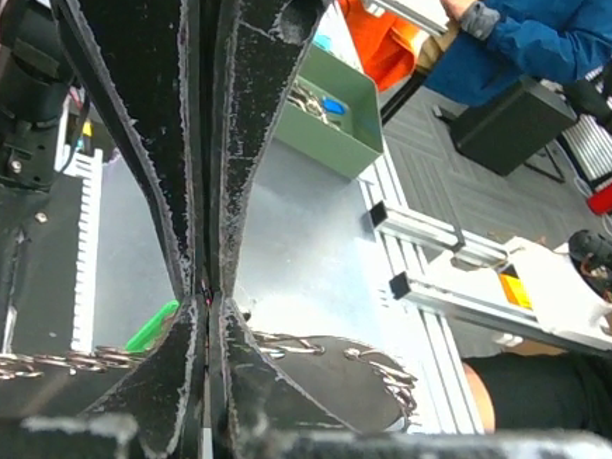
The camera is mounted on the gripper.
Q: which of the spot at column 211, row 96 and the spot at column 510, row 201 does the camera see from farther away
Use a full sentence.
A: As for the spot at column 211, row 96 and the spot at column 510, row 201, the farther away is the spot at column 510, row 201.
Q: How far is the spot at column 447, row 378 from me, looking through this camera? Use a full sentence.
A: The spot at column 447, row 378 appears at a camera distance of 73.0 centimeters.
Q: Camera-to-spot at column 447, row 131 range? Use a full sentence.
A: The z-distance from the camera to the spot at column 447, row 131 is 328.0 centimeters.
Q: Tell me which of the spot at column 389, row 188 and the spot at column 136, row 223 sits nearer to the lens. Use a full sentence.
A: In the comparison between the spot at column 389, row 188 and the spot at column 136, row 223, the closer to the camera is the spot at column 136, row 223.
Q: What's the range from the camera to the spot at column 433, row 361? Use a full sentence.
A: The estimated depth of the spot at column 433, row 361 from the camera is 73.3 centimeters.
